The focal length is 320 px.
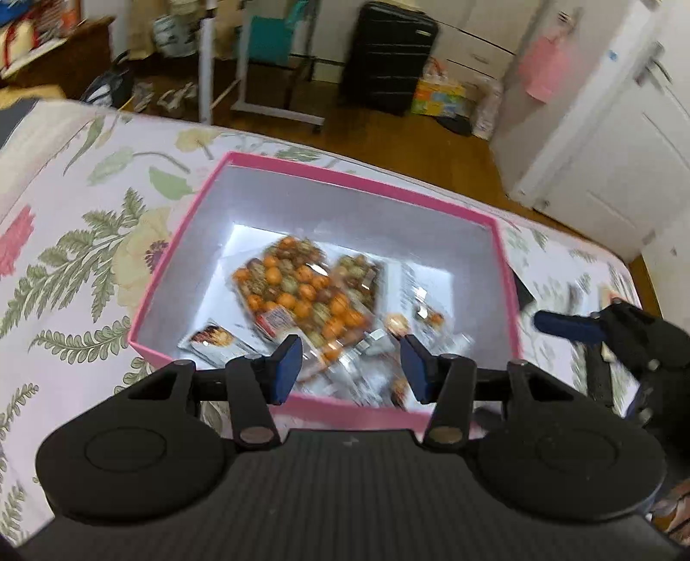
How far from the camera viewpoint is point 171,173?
1.283 feet

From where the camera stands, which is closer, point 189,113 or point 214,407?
point 214,407

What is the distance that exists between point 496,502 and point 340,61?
173.8cm

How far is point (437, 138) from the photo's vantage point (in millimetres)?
1462

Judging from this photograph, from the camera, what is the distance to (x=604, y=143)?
96.0cm

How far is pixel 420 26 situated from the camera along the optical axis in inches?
41.69

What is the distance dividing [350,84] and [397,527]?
1584 millimetres

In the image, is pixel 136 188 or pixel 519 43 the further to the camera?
pixel 519 43

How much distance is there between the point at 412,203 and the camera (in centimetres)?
31.7

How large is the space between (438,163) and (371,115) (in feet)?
1.318

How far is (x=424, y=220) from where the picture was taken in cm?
33.2

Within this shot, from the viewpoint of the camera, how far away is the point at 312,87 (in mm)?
1457

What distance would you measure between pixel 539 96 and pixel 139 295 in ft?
4.935

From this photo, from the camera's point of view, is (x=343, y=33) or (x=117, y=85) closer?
(x=117, y=85)

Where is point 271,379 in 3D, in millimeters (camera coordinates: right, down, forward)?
(-26, 37, 101)

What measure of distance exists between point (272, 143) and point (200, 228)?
0.867 feet

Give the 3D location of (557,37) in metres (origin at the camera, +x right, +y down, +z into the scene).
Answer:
(0.908, -1.003, 0.901)

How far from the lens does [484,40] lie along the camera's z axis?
124.5cm

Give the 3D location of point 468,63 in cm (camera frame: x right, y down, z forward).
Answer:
(63.3, -108.4, 137.4)

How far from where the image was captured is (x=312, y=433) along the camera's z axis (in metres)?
0.061

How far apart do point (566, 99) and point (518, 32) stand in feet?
1.952

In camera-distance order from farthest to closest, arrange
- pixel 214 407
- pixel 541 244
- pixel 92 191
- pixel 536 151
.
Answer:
pixel 536 151 → pixel 541 244 → pixel 92 191 → pixel 214 407

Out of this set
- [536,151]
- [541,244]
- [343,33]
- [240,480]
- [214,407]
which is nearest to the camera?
[240,480]
